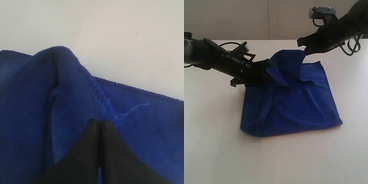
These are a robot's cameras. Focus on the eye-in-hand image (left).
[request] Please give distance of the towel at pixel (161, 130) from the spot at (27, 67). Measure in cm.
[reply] 17.4cm
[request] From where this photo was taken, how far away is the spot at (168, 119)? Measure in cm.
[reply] 20.2cm
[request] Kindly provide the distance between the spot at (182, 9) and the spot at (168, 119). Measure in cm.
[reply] 14.4cm
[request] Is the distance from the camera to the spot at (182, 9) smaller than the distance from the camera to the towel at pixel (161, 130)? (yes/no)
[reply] no
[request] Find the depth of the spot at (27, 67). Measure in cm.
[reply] 24.0cm
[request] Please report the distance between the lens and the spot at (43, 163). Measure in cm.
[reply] 22.1cm
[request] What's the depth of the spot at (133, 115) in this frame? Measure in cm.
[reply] 21.1cm
